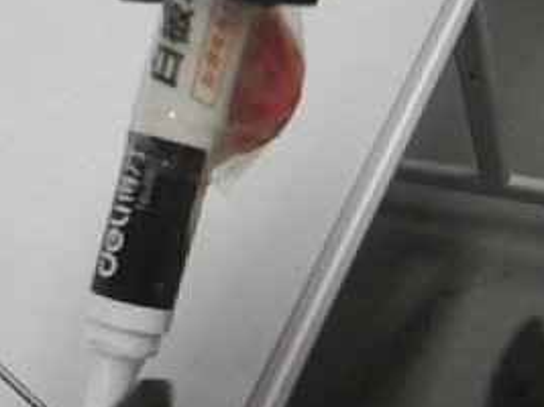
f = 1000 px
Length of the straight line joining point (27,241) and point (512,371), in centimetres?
30.0 centimeters

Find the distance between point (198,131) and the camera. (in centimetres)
16.2 centimeters

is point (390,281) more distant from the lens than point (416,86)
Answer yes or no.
yes

